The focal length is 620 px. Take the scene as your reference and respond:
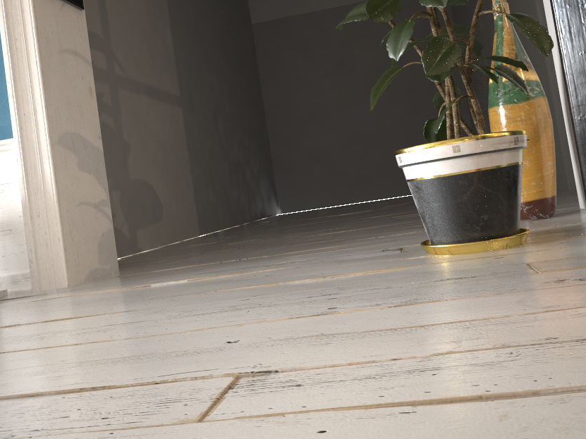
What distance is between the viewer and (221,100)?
6.34m

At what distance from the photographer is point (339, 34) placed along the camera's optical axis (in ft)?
26.5

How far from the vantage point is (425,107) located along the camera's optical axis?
7.96 metres

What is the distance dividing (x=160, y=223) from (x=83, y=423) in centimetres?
378

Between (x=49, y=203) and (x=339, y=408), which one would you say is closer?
(x=339, y=408)

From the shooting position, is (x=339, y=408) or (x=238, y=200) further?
(x=238, y=200)

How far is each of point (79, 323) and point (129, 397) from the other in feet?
2.42

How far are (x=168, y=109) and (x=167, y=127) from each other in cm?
17

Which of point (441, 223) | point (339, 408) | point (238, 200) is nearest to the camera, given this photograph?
point (339, 408)

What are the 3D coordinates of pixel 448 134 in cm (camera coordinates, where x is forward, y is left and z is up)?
(174, -44, 24)

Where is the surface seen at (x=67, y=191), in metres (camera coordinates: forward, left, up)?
(2.46, 0.89, 0.11)

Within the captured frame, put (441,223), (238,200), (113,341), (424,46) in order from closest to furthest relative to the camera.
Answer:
1. (113,341)
2. (441,223)
3. (238,200)
4. (424,46)

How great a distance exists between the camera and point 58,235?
239 centimetres

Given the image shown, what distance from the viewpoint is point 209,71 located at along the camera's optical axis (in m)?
6.06

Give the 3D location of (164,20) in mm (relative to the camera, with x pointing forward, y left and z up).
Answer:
(5012, 1059, 1640)

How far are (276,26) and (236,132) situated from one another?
7.37 feet

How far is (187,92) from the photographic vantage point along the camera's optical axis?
5.35 meters

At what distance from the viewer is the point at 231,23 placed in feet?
23.6

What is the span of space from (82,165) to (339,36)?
612cm

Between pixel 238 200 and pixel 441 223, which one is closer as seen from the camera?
pixel 441 223

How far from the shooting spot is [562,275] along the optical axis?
113 cm

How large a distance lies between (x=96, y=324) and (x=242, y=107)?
5.96 metres

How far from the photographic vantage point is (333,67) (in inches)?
320
